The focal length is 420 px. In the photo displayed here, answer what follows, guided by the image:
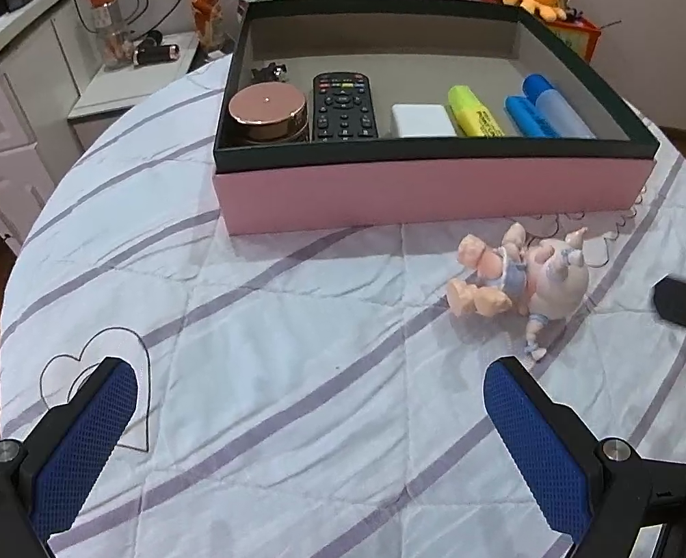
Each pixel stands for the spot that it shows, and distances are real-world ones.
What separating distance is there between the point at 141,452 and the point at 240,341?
7.1cm

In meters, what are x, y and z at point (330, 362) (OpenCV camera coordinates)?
(-0.006, 0.038, 0.191)

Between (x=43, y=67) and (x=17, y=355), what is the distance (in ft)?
2.81

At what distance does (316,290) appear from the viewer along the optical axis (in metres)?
0.21

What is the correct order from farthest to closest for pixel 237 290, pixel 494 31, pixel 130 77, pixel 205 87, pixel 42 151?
pixel 130 77 → pixel 42 151 → pixel 494 31 → pixel 205 87 → pixel 237 290

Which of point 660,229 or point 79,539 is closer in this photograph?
point 79,539

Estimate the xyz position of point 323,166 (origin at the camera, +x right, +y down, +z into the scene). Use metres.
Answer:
(-0.009, -0.055, 0.203)

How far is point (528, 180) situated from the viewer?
0.22 metres

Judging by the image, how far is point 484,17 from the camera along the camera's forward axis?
1.131 feet

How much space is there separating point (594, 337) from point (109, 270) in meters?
0.27

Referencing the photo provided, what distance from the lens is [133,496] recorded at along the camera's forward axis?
0.15m

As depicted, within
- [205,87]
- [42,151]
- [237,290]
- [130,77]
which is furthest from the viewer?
[130,77]

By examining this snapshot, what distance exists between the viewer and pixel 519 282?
18.7cm

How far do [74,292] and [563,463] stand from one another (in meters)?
0.24

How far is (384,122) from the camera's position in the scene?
0.29 metres

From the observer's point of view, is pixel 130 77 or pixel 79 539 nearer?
pixel 79 539

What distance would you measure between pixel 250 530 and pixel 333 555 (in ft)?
0.11

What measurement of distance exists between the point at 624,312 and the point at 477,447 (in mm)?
121

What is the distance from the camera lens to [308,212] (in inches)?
8.93

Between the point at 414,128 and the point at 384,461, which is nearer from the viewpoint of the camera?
the point at 384,461

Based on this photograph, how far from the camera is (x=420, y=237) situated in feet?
0.78

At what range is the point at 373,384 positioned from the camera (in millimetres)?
185

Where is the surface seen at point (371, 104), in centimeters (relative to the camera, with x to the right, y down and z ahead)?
(2.2, -12.4, 28.3)
